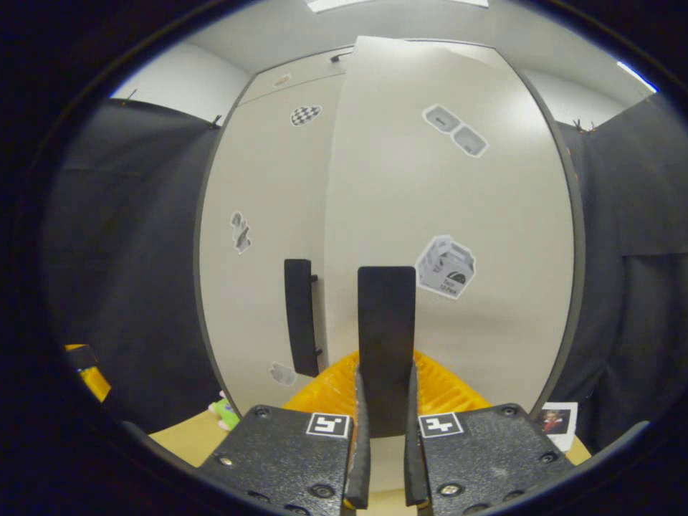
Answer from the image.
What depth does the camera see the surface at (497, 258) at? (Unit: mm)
The depth is 177mm.
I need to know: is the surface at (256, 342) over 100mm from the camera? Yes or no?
Yes.
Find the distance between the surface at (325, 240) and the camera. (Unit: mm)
It's 235mm away.
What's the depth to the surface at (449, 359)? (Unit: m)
I'd estimate 0.189m.
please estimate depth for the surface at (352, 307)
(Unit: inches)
About 8.6in from the camera.
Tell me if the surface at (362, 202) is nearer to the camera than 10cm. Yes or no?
No.
